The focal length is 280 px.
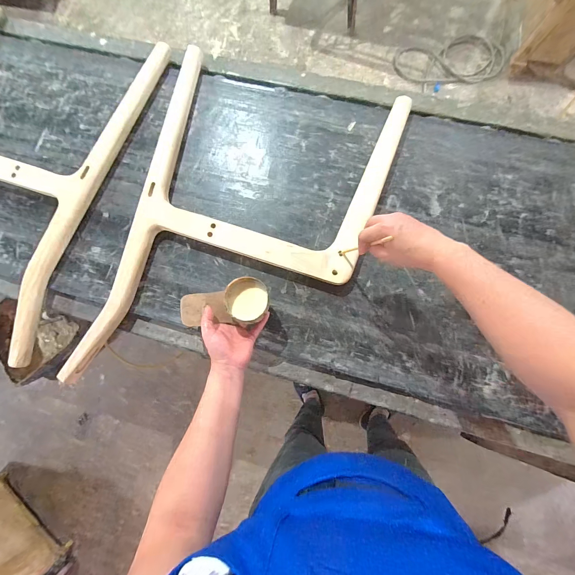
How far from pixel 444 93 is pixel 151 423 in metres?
2.025

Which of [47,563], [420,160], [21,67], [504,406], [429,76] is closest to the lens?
[504,406]

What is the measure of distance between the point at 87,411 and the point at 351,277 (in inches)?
52.28

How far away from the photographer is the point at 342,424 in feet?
3.962

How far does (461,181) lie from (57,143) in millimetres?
932

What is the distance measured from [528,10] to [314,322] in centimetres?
172.9

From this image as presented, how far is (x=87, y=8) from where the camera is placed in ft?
4.956

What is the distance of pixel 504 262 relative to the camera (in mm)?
570

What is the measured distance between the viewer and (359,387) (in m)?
0.568

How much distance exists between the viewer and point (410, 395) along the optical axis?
0.543 metres

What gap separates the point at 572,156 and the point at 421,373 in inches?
21.49

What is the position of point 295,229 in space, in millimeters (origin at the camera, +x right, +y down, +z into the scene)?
(18, -125, 611)

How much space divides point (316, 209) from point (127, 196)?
0.435m

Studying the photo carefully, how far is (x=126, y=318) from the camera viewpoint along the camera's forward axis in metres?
0.601

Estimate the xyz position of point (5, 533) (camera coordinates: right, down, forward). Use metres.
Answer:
(-1.004, 0.878, 1.007)

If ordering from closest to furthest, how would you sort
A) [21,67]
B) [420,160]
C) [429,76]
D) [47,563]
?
[420,160]
[21,67]
[47,563]
[429,76]

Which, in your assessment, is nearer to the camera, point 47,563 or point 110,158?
point 110,158

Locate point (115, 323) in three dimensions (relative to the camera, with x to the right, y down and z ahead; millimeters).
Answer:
(-353, 74, 579)

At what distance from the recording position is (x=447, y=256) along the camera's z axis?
13.59 inches

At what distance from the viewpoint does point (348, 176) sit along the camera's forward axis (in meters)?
0.612

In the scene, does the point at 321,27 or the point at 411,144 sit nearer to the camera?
the point at 411,144

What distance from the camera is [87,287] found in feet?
2.047

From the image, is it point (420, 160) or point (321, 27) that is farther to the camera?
point (321, 27)
